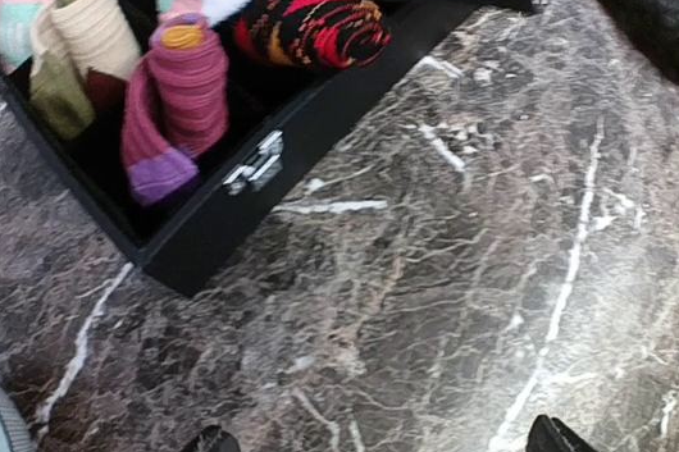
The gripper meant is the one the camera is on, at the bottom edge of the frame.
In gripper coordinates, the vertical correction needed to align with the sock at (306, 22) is 9.2 centimetres up.
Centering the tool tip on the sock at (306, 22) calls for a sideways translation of 3.3 centimetres to the left.
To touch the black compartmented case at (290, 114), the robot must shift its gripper 3.8 centimetres to the left, 5.3 centimetres up and 11.7 centimetres forward.
